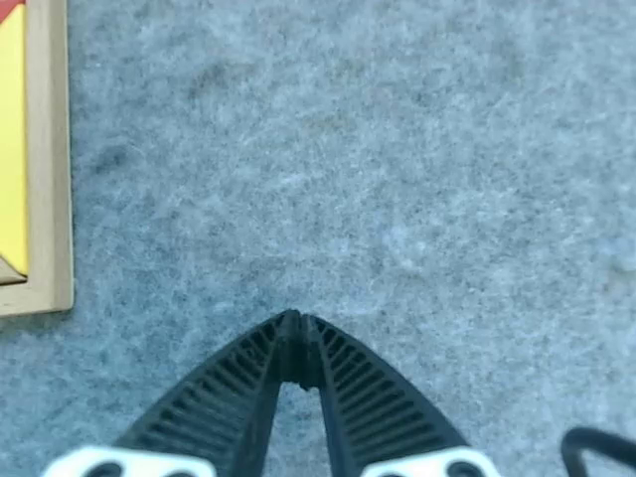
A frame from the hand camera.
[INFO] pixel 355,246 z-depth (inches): 5.4
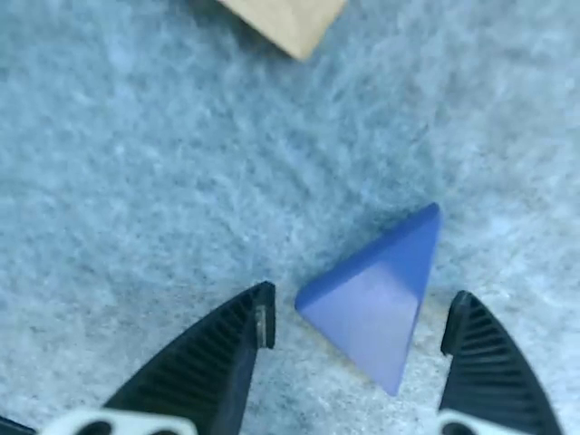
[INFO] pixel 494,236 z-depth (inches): 4.3
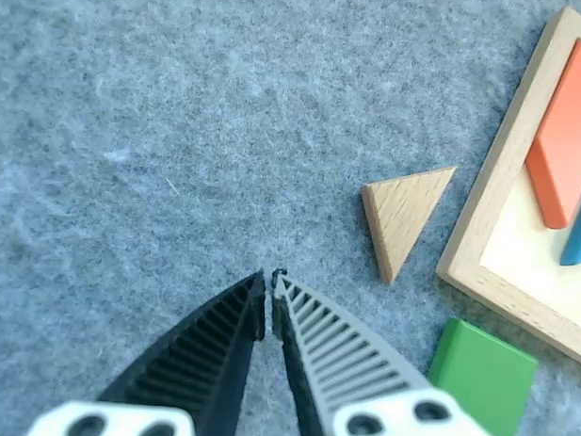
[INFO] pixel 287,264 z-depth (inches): 5.5
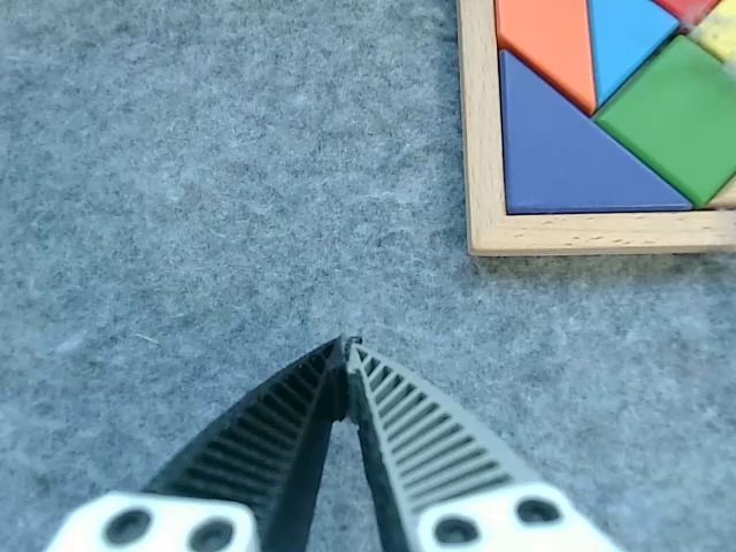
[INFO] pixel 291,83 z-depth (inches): 6.3
